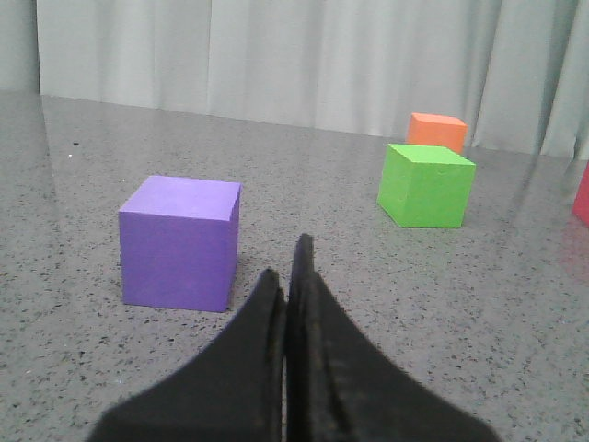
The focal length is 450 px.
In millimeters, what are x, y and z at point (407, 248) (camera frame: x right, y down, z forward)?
(91, 39, 368)

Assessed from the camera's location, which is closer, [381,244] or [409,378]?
[409,378]

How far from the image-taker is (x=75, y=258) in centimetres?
30.4

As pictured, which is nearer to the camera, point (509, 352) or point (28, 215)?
point (509, 352)

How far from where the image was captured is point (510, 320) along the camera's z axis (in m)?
0.286

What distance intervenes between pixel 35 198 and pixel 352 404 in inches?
15.56

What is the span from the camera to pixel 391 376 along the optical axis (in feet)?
0.238

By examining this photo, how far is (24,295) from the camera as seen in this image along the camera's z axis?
0.858ft

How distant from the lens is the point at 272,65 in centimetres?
72.6

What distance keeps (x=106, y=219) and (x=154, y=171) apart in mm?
126

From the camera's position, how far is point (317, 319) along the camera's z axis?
9.0cm

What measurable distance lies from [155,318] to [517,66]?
655 mm

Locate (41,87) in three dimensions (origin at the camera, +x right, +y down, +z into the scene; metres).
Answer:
(-0.429, -0.190, 0.770)

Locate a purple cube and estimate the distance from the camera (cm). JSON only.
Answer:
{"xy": [179, 241], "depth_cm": 24.6}

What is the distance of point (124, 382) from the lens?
0.684ft

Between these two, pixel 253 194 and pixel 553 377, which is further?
pixel 253 194

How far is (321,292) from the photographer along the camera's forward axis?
10.5 cm
